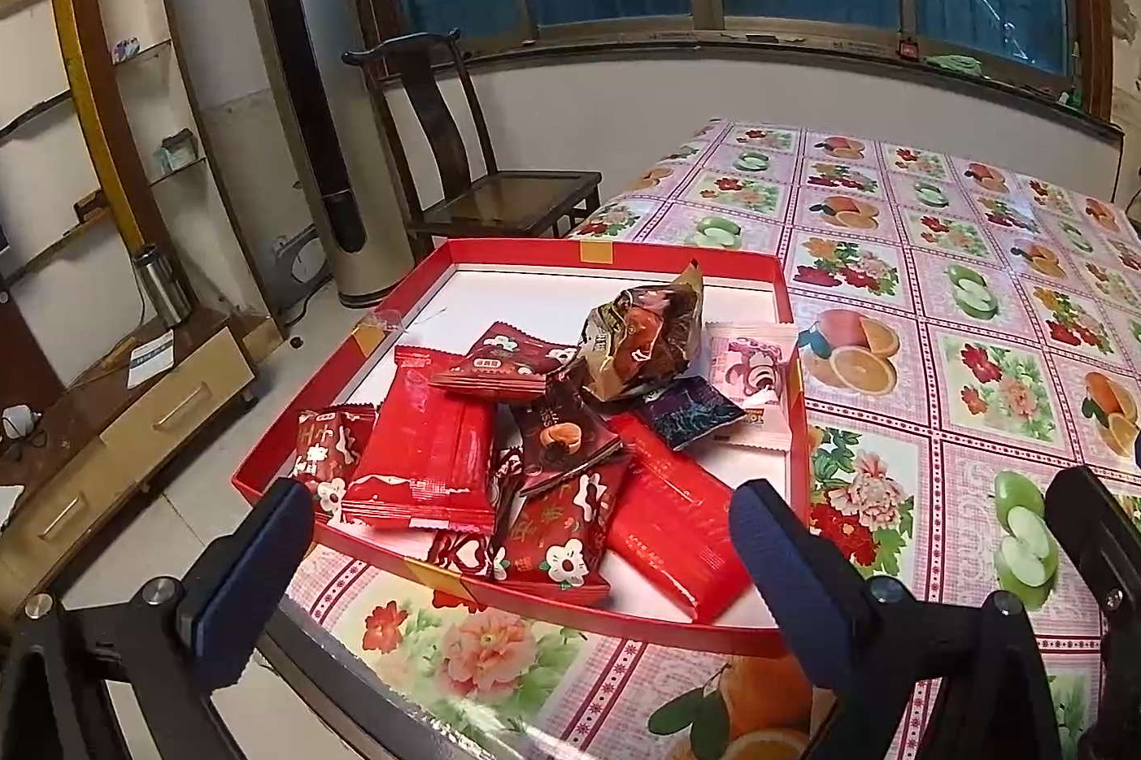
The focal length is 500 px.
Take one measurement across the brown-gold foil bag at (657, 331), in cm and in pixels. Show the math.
Physical span ≈ 6.3 cm
Edge pixels: (585, 364), (702, 312)
Span in pixels = sqrt((702 - 585)^2 + (364 - 312)^2) = 128 px
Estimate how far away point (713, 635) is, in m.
0.142
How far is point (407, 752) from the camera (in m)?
0.132
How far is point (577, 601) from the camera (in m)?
0.163
